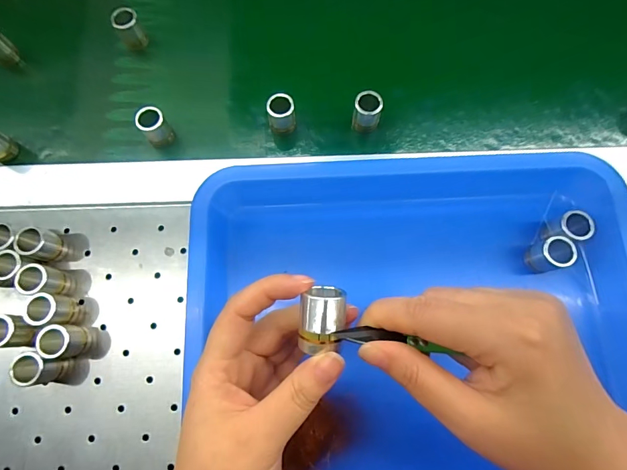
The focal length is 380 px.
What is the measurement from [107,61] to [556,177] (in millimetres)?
411

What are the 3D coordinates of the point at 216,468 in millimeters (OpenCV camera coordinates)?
(-43, 102, 167)

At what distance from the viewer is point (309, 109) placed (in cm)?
35.5

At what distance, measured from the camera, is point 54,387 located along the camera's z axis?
0.28 m

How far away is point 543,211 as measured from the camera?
0.31 meters

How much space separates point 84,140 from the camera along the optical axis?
13.39 inches

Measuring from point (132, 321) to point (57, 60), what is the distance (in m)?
0.27

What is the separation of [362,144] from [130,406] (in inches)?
11.08

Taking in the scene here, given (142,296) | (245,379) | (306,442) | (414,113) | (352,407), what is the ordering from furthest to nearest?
(414,113)
(142,296)
(352,407)
(306,442)
(245,379)

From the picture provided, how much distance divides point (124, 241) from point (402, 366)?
9.68 inches

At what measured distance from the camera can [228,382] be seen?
18.8cm

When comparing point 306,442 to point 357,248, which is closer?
point 306,442

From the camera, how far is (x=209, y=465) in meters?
0.17

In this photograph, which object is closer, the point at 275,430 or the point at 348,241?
the point at 275,430

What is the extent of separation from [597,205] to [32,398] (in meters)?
0.45

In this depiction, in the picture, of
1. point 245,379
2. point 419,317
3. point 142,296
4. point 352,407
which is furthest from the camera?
point 142,296

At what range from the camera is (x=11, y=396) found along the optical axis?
282 millimetres

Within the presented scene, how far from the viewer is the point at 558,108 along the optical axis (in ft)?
1.14

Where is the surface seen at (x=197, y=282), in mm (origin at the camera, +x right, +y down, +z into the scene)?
(-84, 34, 274)

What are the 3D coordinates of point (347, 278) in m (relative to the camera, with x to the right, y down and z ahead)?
(0.028, 0.036, 0.317)

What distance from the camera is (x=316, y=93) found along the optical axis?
14.36 inches

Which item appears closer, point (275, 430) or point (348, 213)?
point (275, 430)

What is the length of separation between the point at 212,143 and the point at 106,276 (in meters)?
0.14
